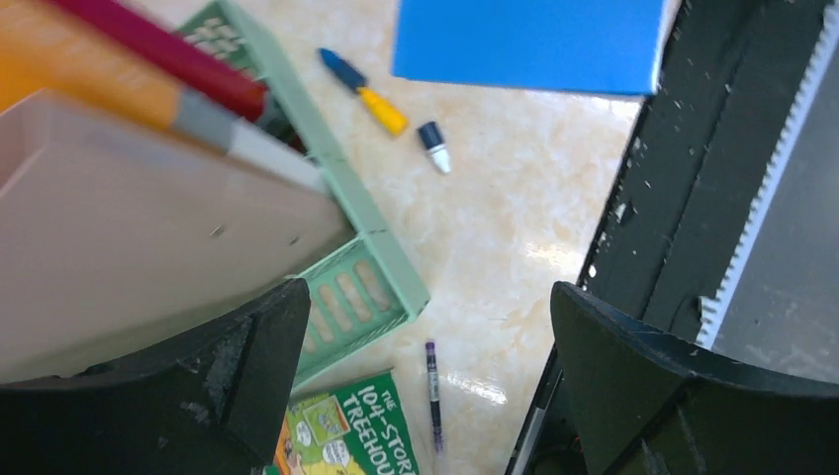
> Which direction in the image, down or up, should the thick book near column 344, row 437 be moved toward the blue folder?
up
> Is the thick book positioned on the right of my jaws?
no
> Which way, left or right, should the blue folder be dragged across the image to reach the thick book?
left
